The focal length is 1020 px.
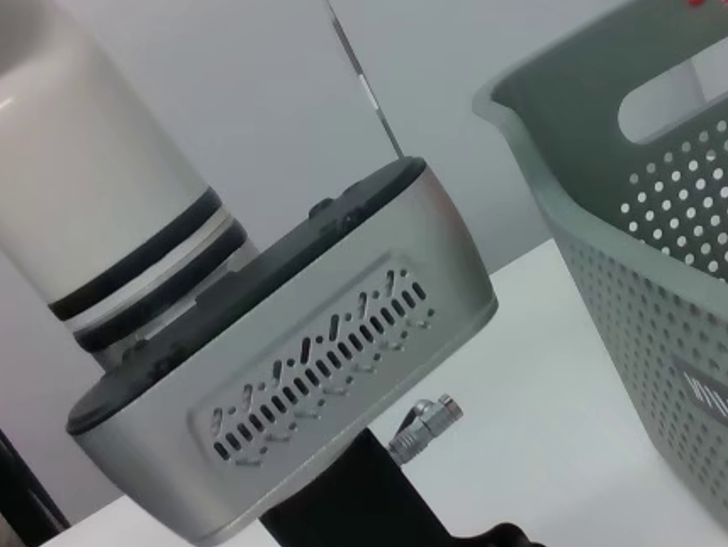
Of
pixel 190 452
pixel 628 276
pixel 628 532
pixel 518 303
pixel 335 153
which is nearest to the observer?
pixel 190 452

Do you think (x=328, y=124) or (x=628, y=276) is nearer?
(x=628, y=276)

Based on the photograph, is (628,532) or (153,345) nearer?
(153,345)

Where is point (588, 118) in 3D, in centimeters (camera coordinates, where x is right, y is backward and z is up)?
(10.1, -45.9, 7.0)

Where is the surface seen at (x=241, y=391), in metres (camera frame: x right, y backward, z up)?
(-0.031, -0.268, -0.031)

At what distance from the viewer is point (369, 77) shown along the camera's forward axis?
773 mm

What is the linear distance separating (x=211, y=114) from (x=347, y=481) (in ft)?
1.66

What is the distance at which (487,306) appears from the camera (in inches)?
11.32

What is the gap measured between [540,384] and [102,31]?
1.306 ft

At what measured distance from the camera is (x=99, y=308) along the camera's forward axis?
0.950 ft

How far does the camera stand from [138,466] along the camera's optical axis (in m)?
0.27

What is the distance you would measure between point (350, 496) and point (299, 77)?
0.51 metres

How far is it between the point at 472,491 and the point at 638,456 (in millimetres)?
88

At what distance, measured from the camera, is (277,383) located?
271 millimetres

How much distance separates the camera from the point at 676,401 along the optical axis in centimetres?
36.9

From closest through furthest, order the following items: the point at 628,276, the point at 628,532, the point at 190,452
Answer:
1. the point at 190,452
2. the point at 628,276
3. the point at 628,532

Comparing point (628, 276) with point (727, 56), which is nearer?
point (628, 276)

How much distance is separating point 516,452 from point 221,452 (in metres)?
0.29

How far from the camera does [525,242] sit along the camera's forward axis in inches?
32.76

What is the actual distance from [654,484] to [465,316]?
0.22 m

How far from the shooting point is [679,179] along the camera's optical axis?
1.572ft

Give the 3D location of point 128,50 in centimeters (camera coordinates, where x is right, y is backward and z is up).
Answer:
(-16.6, -74.3, 15.8)

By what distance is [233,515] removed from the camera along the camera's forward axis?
10.79 inches
